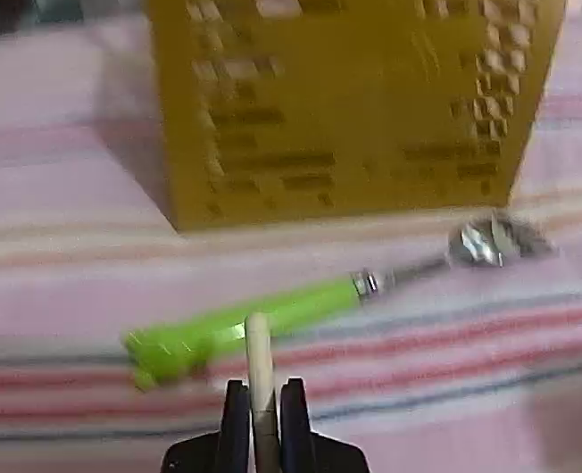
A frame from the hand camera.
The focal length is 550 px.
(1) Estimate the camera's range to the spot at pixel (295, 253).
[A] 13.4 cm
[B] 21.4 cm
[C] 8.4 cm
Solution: B
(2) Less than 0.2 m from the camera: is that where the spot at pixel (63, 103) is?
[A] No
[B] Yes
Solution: A
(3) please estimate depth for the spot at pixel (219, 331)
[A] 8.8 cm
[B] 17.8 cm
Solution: B
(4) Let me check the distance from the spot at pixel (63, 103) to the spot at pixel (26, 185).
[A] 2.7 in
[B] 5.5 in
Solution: A
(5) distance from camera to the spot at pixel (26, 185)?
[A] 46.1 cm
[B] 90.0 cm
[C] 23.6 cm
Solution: C
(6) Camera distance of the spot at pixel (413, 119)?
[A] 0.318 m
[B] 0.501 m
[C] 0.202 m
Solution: C
